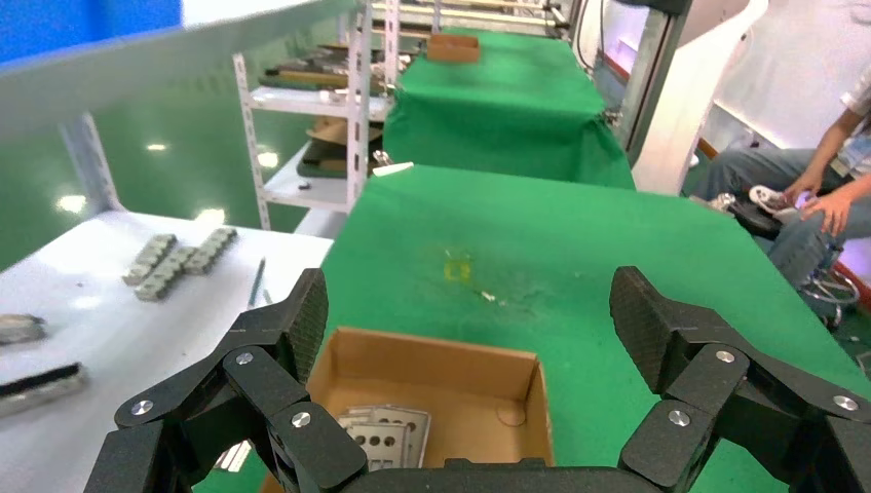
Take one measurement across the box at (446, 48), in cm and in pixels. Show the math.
Physical span ≈ 17.7 cm
Edge pixels: (427, 48), (479, 48)
Span in the image = 479 - 427 = 52 px
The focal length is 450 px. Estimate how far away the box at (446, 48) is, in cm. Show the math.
Distance = focal length · physical span / span in the image = 450 · 17.7 / 52 = 153.2 cm
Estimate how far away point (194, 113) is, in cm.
243.4
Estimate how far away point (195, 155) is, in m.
2.222
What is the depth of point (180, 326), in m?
0.584
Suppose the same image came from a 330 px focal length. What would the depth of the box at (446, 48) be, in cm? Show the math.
Distance = focal length · physical span / span in the image = 330 · 17.7 / 52 = 112.3 cm
